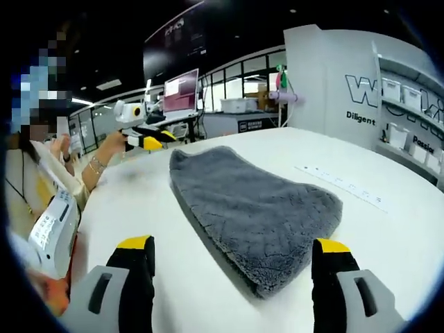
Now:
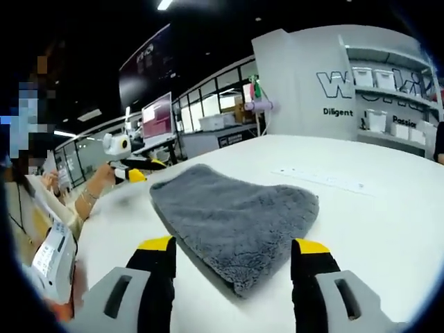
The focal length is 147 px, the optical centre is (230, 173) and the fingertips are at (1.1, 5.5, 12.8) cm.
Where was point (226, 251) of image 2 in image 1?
[255, 249]
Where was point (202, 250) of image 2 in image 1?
[227, 244]
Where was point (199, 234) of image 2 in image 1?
[224, 225]
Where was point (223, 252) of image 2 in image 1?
[252, 251]
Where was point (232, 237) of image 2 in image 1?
[260, 234]
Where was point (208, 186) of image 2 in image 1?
[232, 172]
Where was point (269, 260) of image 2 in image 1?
[298, 264]
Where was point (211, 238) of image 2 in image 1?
[238, 231]
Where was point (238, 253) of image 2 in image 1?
[269, 254]
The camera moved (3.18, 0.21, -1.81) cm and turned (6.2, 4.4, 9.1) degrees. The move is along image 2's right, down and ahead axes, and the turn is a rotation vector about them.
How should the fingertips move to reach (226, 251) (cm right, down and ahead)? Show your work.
Same point in image 1: (255, 249)
Lens distortion: too large to triangulate
Depth by eye ≈ 13.8 cm
Right of the camera ≈ -0.4 cm
Down from the camera ≈ 8.1 cm
Offset = (right, down, depth) − fingertips = (-0.4, 8.1, 13.8) − (1.1, 5.5, 12.8) = (-1.5, 2.6, 1.0) cm
Between the fingers? no
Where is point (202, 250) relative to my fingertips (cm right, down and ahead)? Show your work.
Same point in image 1: (227, 244)
Lens distortion: too large to triangulate
Depth by eye ≈ 15.0 cm
Right of the camera ≈ -3.2 cm
Down from the camera ≈ 8.9 cm
Offset = (right, down, depth) − fingertips = (-3.2, 8.9, 15.0) − (1.1, 5.5, 12.8) = (-4.3, 3.4, 2.2) cm
Between the fingers? no
